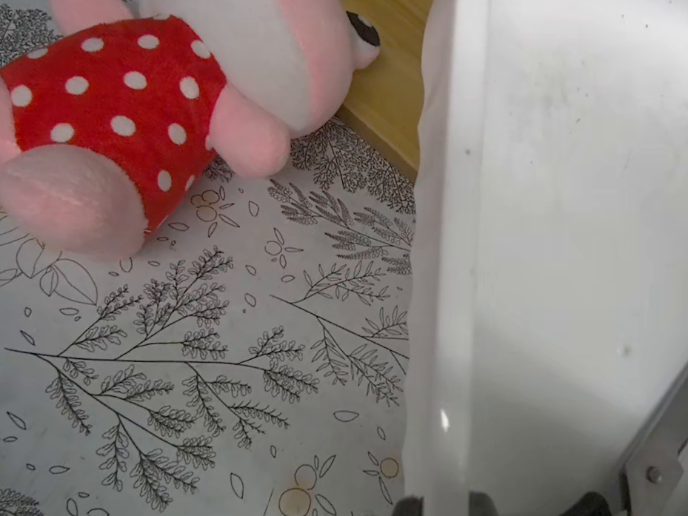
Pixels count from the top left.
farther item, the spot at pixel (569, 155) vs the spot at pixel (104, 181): the spot at pixel (104, 181)
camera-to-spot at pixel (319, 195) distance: 28.2 centimetres
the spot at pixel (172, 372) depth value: 22.8 centimetres
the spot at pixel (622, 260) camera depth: 13.0 centimetres
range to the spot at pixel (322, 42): 23.6 centimetres
